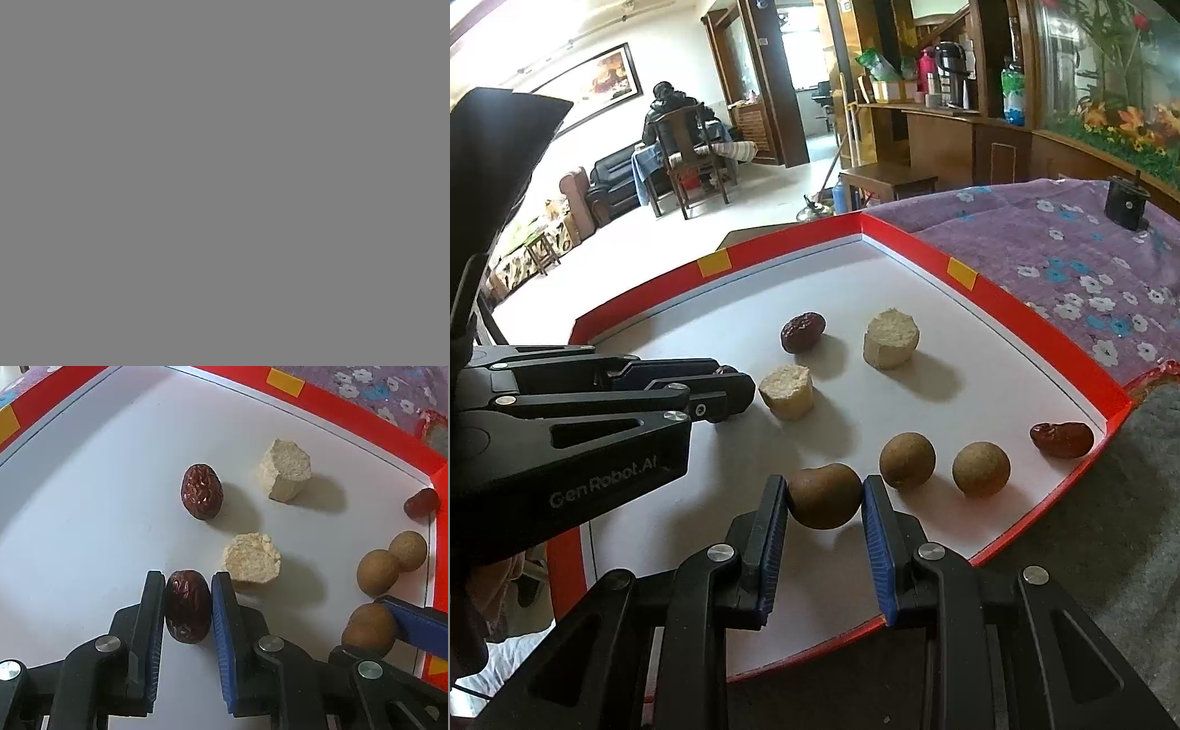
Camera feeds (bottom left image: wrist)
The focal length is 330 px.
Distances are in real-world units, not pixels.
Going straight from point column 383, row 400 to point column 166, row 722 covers 29.9 cm.
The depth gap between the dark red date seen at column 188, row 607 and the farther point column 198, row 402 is 8.2 cm.
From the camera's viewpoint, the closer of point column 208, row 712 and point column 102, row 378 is point column 208, row 712.
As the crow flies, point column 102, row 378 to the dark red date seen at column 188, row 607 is 17.2 cm.
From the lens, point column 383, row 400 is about 25.5 cm away.
